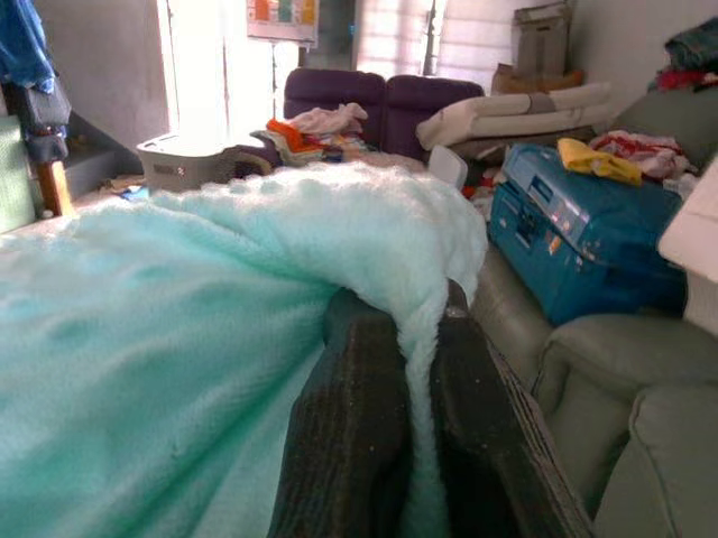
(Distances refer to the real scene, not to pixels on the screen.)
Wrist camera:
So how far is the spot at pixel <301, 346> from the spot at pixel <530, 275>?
approx 110.8 centimeters
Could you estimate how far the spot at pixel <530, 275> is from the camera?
111.9 centimeters or so.
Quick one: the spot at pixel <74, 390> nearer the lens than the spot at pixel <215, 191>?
Yes.
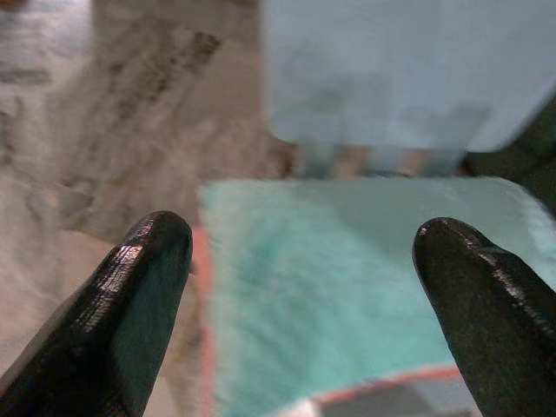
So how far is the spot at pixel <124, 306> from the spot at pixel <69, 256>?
approx 85.3 centimeters
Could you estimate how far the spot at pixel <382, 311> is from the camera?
33.2 centimeters or so.
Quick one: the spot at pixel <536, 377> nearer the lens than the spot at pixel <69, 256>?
Yes.
